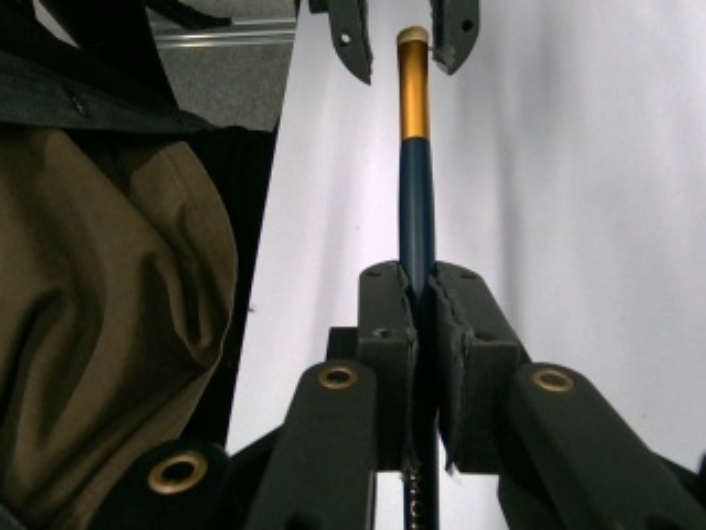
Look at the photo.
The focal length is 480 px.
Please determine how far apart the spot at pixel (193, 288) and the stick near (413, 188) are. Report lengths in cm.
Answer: 25.0 centimeters
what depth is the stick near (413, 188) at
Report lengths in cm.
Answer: 10.7 centimeters
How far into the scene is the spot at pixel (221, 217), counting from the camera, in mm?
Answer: 328 millimeters
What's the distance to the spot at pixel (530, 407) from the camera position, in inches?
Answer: 2.4 inches
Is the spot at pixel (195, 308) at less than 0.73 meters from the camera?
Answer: yes
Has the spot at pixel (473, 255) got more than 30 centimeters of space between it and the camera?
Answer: no
